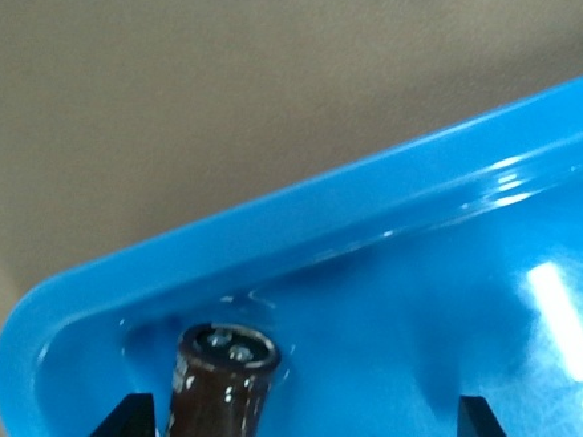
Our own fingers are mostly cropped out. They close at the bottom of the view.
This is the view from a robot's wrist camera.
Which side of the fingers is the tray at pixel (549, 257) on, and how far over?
right: 7.0cm
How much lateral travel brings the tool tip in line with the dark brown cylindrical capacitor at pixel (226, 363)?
left: 2.0cm
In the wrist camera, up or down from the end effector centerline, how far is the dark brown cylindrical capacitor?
up: 2.8cm
